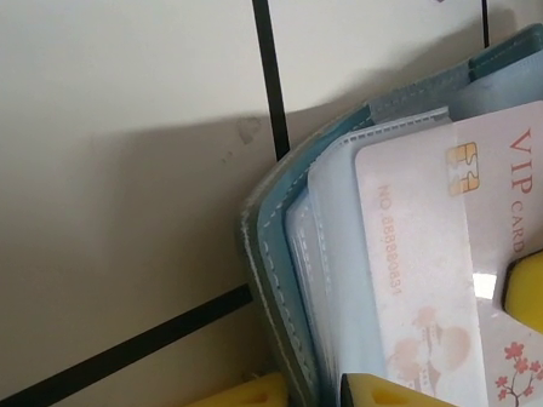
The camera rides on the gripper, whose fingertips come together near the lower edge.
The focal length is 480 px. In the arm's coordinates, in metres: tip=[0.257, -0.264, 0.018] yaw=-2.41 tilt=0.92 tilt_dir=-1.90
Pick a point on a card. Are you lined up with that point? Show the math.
Card: pixel (445, 256)
Going straight down, the gripper lands at: (322, 395)
Error right in the picture ≈ 0.037 m
Error up in the picture ≈ 0.025 m
Picture right, in the arm's axes = (cos(yaw), sin(yaw)) = (cos(-2.41), sin(-2.41)) = (-0.744, -0.668)
Picture up, in the arm's axes = (-sin(yaw), cos(yaw)) = (0.668, -0.744)
Move = error right × picture right + error up × picture up = 0.037 × (-0.744, -0.668) + 0.025 × (0.668, -0.744) = (-0.011, -0.043) m
Target = tip + move = (0.257, -0.264) + (-0.011, -0.043) = (0.246, -0.307) m
Length of the move = √((-0.011)² + (-0.043)²) = 0.044 m
Lined up (within 0.02 m)? 0.044 ≥ 0.02, so no
